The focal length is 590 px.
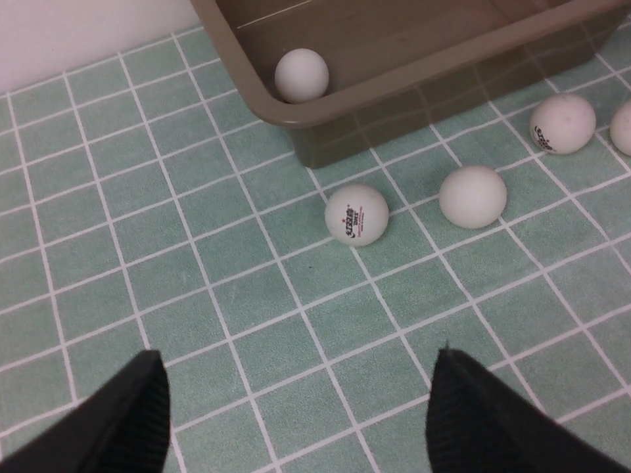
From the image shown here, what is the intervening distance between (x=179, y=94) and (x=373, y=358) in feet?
0.882

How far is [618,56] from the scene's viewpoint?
476mm

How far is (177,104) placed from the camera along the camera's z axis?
475 mm

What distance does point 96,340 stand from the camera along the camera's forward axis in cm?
36.9

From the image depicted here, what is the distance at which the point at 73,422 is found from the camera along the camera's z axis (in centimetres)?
8.5

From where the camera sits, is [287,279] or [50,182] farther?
[50,182]

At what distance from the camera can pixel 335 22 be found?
0.513 meters

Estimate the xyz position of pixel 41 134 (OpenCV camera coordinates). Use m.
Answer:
(-0.218, -0.081, 0.464)

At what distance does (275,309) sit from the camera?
1.229 feet

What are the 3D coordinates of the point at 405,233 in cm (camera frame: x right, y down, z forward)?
(6.0, -0.2, 40.0)

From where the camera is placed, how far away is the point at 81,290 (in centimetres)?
38.8

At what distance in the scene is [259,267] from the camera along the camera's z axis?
39.1cm

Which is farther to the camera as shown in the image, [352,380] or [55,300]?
[55,300]

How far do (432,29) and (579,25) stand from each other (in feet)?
0.434

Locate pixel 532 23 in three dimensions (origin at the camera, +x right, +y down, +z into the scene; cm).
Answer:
(12.9, -12.6, 36.4)

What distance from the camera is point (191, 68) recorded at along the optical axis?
49.5 cm

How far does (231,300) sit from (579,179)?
0.249m

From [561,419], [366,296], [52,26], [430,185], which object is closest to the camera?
[561,419]

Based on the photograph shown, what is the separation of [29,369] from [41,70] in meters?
0.261

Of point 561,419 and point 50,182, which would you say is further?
point 50,182

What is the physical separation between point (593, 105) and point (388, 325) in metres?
0.234

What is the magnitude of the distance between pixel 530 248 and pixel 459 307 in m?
0.064

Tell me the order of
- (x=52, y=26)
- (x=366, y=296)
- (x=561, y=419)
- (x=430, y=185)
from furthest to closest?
1. (x=52, y=26)
2. (x=430, y=185)
3. (x=366, y=296)
4. (x=561, y=419)
